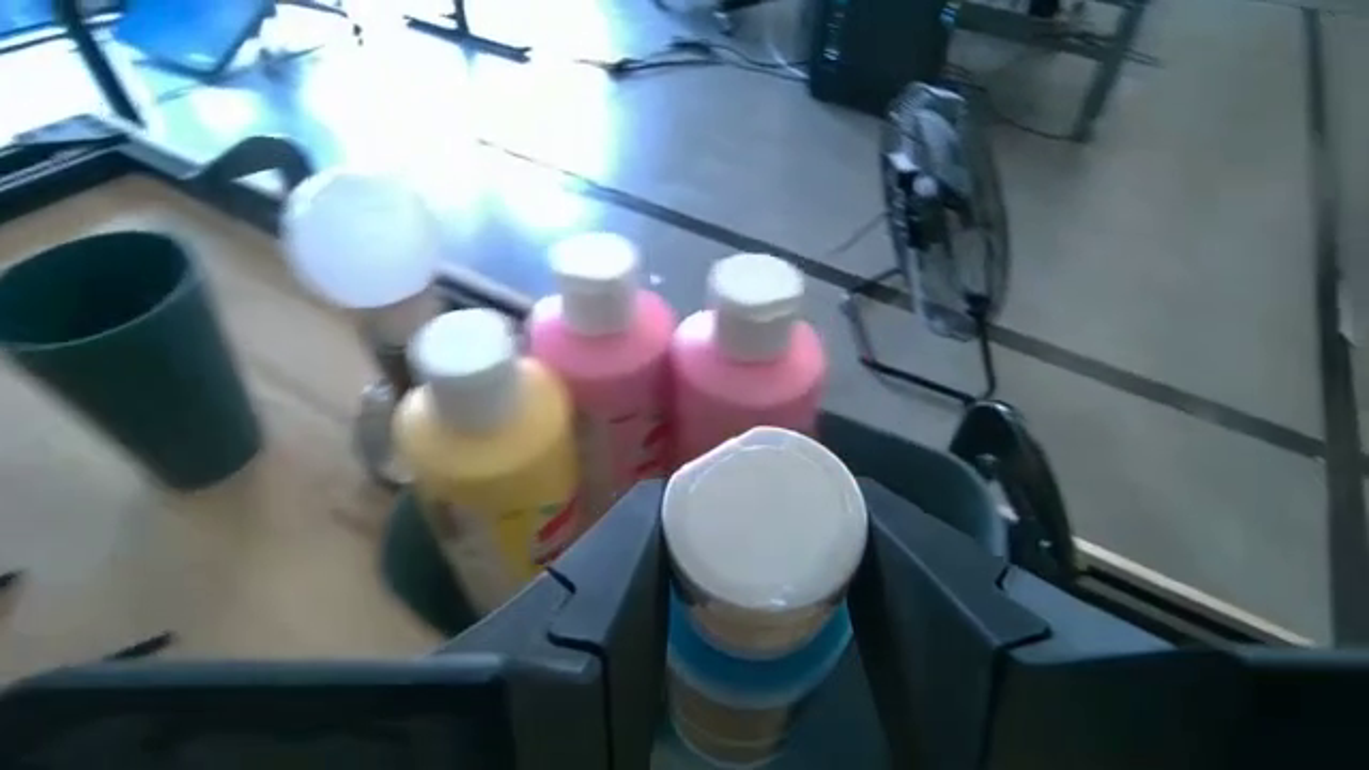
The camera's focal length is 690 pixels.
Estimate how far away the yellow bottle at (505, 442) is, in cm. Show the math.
Real span ≈ 5.1 cm
Endpoints: (413, 489), (572, 409)
Span in the image = √((572 - 413)² + (489 - 409)²) = 178 px
Depth = focal length × real span / span in the image = 690 × 5.1 / 178 = 19.8 cm
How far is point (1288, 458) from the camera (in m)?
1.509
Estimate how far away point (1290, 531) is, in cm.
137.1
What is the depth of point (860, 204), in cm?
215.0
